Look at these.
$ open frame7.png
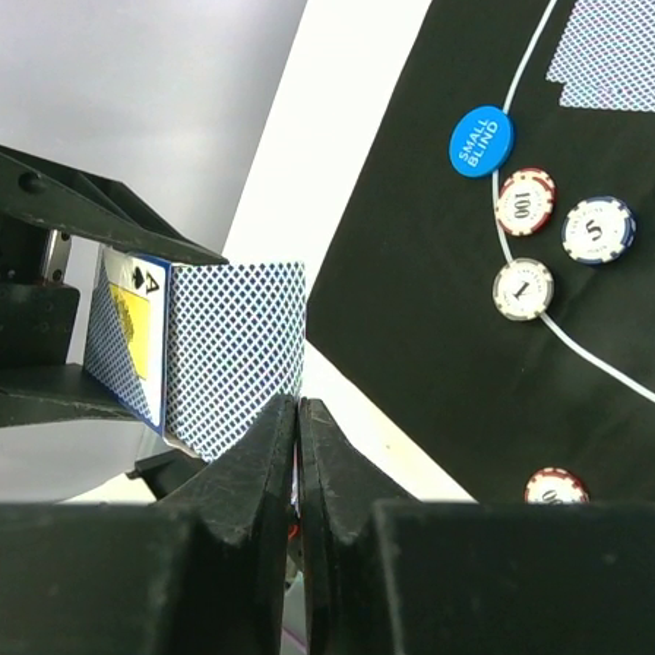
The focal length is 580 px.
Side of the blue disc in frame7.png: right.
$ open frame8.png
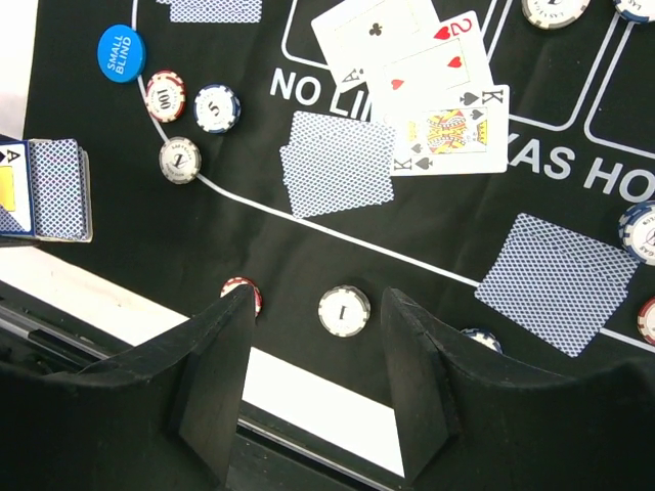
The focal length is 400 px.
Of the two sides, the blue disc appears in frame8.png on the left.
